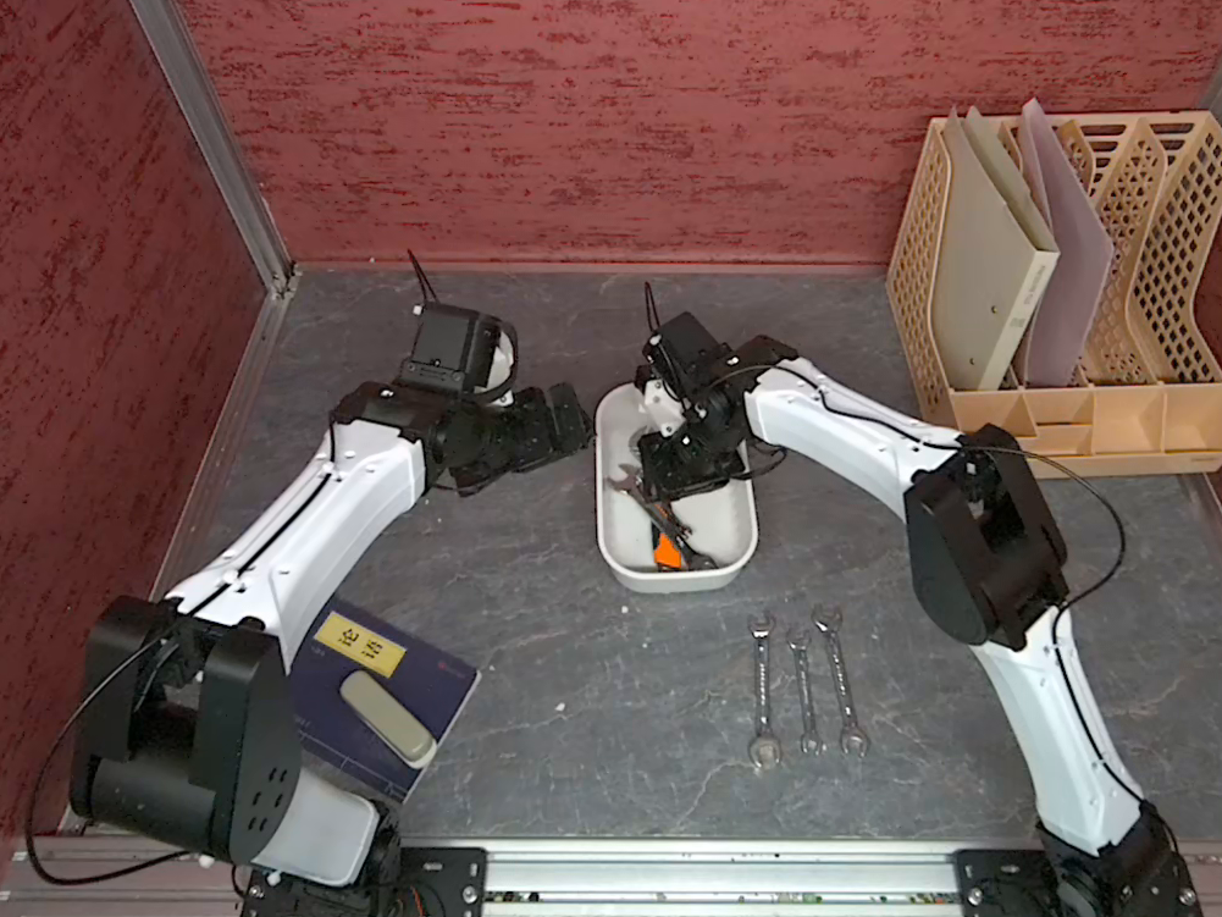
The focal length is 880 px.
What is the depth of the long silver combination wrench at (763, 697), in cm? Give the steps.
Physical span ~ 14.1 cm
Edges: (763, 622), (763, 772)
Span in the image = 772 - 622 = 150 px
Depth = focal length * physical span / span in the image = 880 * 14.1 / 150 = 82.7 cm
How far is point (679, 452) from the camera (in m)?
0.869
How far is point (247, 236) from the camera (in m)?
1.184
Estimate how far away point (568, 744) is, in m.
0.839
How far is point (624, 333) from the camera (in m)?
1.163
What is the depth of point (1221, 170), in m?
0.997
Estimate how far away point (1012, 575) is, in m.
0.596
